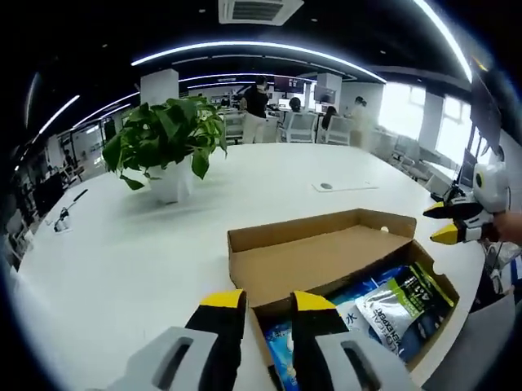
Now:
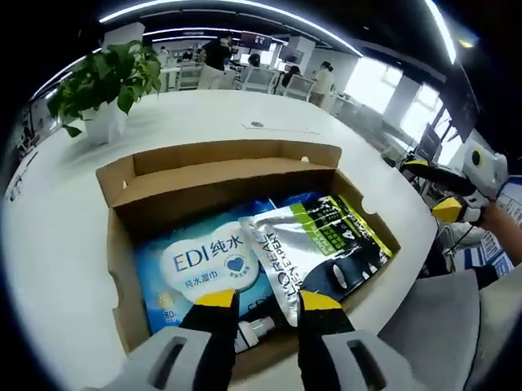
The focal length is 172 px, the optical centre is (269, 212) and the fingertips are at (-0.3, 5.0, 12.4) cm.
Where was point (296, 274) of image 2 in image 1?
[396, 335]
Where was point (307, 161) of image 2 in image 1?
[387, 231]
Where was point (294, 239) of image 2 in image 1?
[392, 310]
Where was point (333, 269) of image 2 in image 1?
[418, 326]
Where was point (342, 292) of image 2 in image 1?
[423, 342]
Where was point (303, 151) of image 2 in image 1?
[382, 221]
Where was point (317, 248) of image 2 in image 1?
[407, 312]
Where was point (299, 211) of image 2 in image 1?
[395, 287]
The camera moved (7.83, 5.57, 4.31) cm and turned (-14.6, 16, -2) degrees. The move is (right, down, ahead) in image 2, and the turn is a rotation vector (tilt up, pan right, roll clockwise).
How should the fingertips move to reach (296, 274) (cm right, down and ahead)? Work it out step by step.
Same point in image 1: (396, 335)
Lens distortion: too large to triangulate
Depth ≈ 14.4 cm
Right of the camera ≈ 2.4 cm
Down from the camera ≈ 5.5 cm
From the fingertips = (right, down, depth) - fingertips = (2.4, 5.5, 14.4) - (-0.3, 5.0, 12.4) = (2.7, 0.5, 2.0) cm
Is that point where the fingertips would close? no
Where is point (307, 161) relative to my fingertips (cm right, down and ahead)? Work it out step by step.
Same point in image 1: (387, 231)
Lens distortion: too large to triangulate
Depth ≈ 29.6 cm
Right of the camera ≈ 7.0 cm
Down from the camera ≈ -9.1 cm
From the fingertips = (right, down, depth) - fingertips = (7.0, -9.1, 29.6) - (-0.3, 5.0, 12.4) = (7.3, -14.1, 17.2) cm
Is that point where the fingertips would close? no
